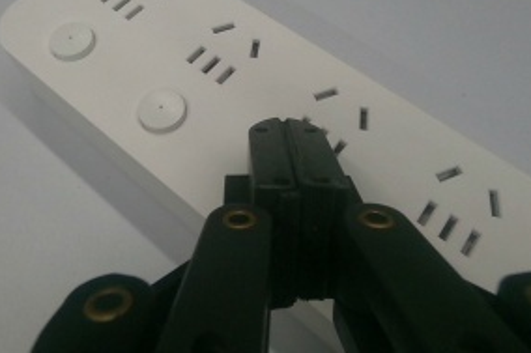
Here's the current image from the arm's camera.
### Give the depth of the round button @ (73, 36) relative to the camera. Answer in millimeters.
About 134 mm.

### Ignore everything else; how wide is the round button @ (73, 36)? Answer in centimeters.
About 1.5 cm.

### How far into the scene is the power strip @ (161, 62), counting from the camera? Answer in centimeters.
About 13.1 cm.

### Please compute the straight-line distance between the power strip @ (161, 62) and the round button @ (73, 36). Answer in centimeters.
About 3.1 cm.

